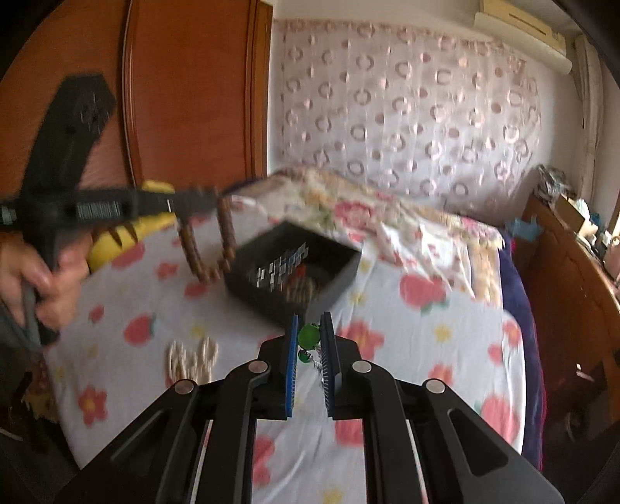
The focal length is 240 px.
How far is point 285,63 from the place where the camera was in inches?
63.08

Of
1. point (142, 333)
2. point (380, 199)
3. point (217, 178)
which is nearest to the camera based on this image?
point (142, 333)

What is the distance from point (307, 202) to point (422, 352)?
0.974m

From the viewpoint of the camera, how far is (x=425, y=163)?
1671 mm

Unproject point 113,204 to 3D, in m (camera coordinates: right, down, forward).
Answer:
(-0.102, -0.030, 0.091)

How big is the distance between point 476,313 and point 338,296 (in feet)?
0.720

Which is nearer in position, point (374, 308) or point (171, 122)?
point (374, 308)

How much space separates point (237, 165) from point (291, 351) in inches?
52.21

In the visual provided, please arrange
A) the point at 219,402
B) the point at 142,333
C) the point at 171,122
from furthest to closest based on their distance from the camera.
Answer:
the point at 171,122
the point at 142,333
the point at 219,402

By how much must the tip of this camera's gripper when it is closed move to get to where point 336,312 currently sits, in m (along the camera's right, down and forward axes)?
(0.033, 0.027, 0.164)

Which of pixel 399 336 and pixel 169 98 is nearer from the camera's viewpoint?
pixel 399 336

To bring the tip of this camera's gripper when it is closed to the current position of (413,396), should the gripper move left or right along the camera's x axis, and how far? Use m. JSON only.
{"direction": "right", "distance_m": 0.034}

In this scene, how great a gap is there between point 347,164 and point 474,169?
111.4 centimetres

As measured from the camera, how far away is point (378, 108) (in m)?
1.575

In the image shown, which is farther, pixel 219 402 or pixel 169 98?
pixel 169 98

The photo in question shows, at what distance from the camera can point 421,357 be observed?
24.1 cm

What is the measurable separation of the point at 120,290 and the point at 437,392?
410mm

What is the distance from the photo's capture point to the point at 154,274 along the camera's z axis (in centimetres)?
32.4

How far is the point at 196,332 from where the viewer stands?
254mm

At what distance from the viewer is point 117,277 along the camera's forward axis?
12.16 inches

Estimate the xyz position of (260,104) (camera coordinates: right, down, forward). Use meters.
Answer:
(-0.443, -1.447, 1.825)

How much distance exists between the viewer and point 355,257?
0.943ft

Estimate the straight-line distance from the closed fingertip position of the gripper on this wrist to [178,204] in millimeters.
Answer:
122

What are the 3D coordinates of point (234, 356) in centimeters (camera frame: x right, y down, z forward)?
(-8.1, 10.3, 23.6)

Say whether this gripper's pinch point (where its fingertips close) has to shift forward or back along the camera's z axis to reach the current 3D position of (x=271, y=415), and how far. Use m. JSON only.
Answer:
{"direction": "back", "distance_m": 0.064}

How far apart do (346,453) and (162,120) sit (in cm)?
108.0

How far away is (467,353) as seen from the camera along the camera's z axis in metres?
0.240
